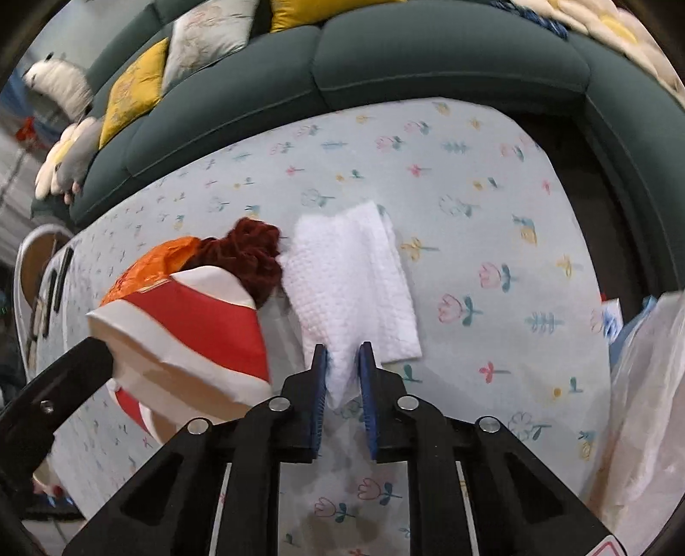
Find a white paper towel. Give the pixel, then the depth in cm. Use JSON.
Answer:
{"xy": [346, 273], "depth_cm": 13.1}

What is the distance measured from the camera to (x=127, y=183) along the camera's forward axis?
683 millimetres

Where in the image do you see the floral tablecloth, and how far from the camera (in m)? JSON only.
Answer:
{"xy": [493, 222], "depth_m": 0.142}

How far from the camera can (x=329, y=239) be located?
0.14 m

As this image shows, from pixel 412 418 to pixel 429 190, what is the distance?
5.53 inches

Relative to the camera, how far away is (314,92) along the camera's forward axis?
49.8cm

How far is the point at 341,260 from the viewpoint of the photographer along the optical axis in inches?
5.28

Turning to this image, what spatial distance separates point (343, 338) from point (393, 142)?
15.5 cm

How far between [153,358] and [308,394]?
0.06 m

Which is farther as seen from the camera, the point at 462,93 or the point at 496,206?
the point at 462,93

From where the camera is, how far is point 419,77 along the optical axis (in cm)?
43.0

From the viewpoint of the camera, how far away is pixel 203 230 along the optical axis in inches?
8.27

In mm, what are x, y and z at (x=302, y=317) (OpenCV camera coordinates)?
(-20, 19, 127)

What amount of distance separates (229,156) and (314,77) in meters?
0.40

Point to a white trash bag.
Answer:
[639, 385]

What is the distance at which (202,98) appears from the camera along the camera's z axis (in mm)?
516

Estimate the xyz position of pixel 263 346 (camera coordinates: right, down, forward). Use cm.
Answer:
(-4.0, 3.4, 12.7)

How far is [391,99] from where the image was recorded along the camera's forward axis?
49.6 centimetres

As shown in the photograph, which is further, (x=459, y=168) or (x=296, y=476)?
(x=459, y=168)

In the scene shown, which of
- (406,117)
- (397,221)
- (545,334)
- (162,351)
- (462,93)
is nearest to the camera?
(162,351)
